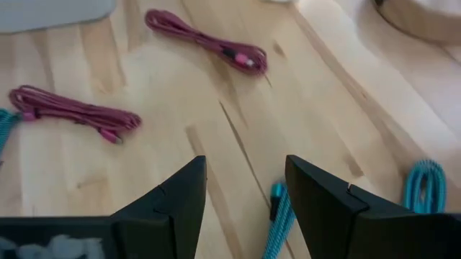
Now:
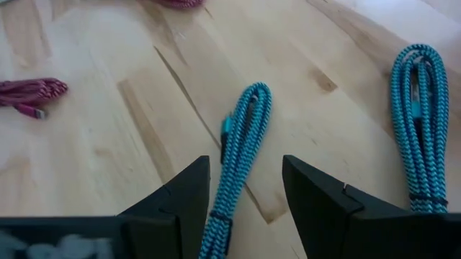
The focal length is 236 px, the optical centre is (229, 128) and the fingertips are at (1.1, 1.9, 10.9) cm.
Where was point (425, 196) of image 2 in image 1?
out of view
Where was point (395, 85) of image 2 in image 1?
[409, 186]
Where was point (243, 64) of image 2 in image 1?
[293, 135]
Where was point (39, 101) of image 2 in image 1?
[119, 129]
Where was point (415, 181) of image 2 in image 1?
out of view
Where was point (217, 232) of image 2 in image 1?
out of view
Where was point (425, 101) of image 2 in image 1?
[428, 206]
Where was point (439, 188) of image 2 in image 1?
out of view
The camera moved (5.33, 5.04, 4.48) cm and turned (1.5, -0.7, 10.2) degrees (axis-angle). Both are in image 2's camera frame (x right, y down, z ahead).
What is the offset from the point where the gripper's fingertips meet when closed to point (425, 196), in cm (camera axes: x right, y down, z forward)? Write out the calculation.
Same point in image 1: out of view, so can't triangulate
Estimated depth ≈ 10.9 cm
Right of the camera ≈ 9.2 cm
Down from the camera ≈ 3.2 cm
From the fingertips = (right, down, depth) − fingertips = (9.2, 3.2, 10.9) − (1.1, 1.9, 10.9) = (8.1, 1.3, 0.0) cm
Would the fingertips close on that exact spot? no
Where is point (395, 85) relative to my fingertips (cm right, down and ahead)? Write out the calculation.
Same point in image 1: (409, 186)
Lens distortion: small
Corrected for the turn = (409, 186) rotated by (-1.5, 0.7, -10.2) degrees = (423, 160)
Disparity in y = 160 − 85 = 75 px
Pixels from centre = 160 − 128 = 32 px
Depth = (focal length × move down − pixels from centre × move ahead) / disparity = (236 × 5.04 − 32 × 4.48) / 75 = (1189.44 − 143.36) / 75 = 1046.08 / 75 = 13.9 cm
Right of the camera ≈ 10.0 cm
Down from the camera ≈ -2.6 cm
From the fingertips = (right, down, depth) − fingertips = (10.0, -2.6, 13.9) − (1.1, 1.9, 10.9) = (8.9, -4.5, 3.0) cm
Would the fingertips close on that exact spot? no
